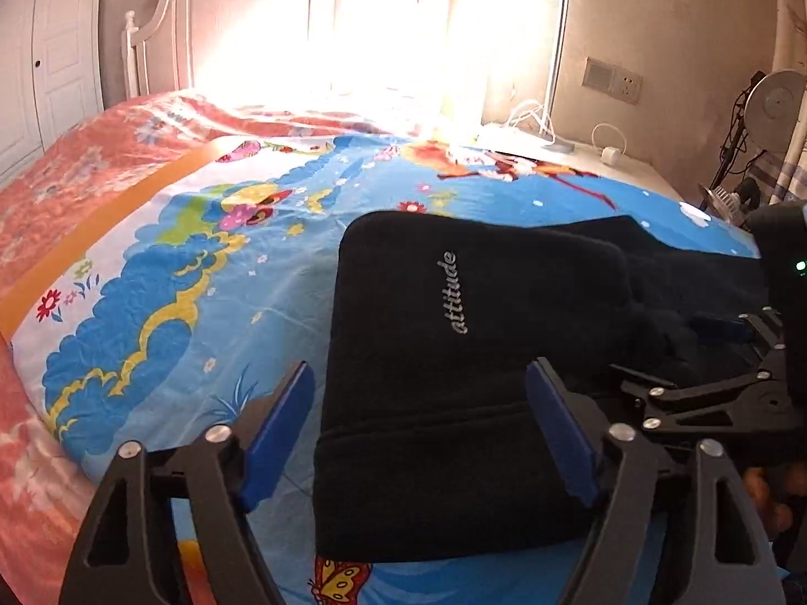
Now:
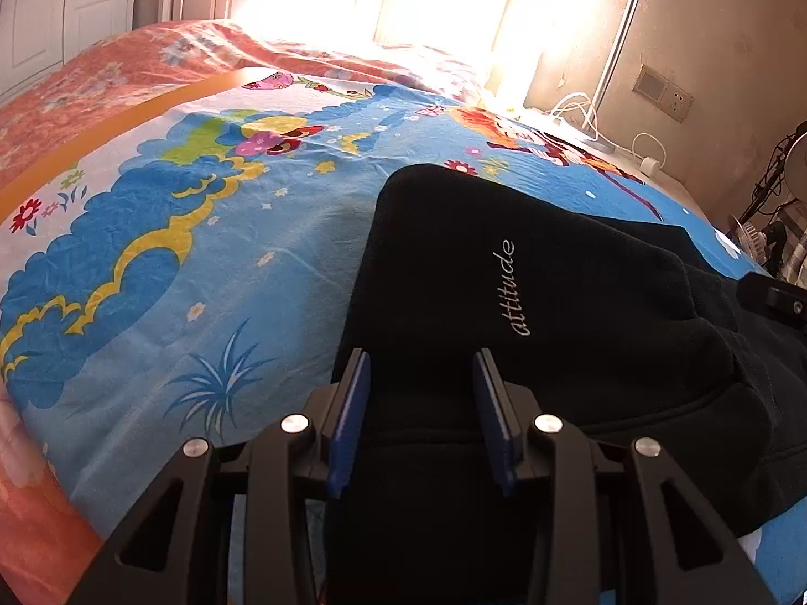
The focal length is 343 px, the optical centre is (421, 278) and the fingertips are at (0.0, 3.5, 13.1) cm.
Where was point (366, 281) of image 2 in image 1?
[337, 321]
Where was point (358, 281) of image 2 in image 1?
[332, 322]
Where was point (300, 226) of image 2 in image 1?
[279, 286]
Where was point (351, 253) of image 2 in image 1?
[321, 302]
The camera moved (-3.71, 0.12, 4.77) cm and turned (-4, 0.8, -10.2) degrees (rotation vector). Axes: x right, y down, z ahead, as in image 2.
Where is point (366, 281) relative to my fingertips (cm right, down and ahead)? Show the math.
In image 1: (337, 321)
Lens distortion: too large to triangulate
Depth by eye ≈ 14.6 cm
Right of the camera = (x - centre x) * depth / focal length = (366 - 421) * 14.6 / 343 = -2.3 cm
Down from the camera = (y - centre y) * depth / focal length = (281 - 278) * 14.6 / 343 = 0.1 cm
Offset = (right, down, depth) - fingertips = (-2.3, 0.1, 14.6) - (0.0, 3.5, 13.1) = (-2.3, -3.4, 1.5) cm
Would closing now pinch that exact spot? no
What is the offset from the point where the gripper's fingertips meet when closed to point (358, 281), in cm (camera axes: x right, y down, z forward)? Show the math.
In image 1: (332, 322)
Lens distortion: too large to triangulate
Depth by eye ≈ 14.8 cm
Right of the camera = (x - centre x) * depth / focal length = (358 - 421) * 14.8 / 343 = -2.7 cm
Down from the camera = (y - centre y) * depth / focal length = (281 - 278) * 14.8 / 343 = 0.1 cm
Offset = (right, down, depth) - fingertips = (-2.7, 0.1, 14.8) - (0.0, 3.5, 13.1) = (-2.7, -3.4, 1.7) cm
Would closing now pinch that exact spot? no
